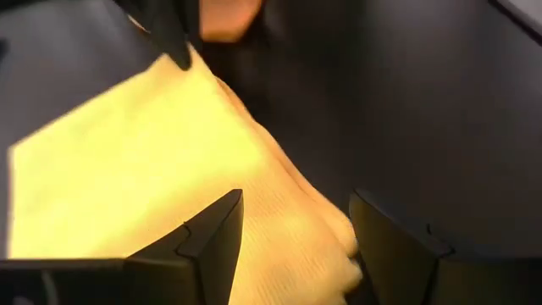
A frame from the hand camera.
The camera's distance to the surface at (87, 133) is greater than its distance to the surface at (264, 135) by 2.8 centimeters.
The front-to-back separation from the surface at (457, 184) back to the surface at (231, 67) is 8.5 centimeters.
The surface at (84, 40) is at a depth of 30.1 centimeters.
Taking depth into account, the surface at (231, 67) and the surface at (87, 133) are 11.7 centimeters apart.
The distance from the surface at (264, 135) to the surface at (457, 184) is 10.6 centimeters.
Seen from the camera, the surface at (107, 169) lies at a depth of 17.5 centimeters.
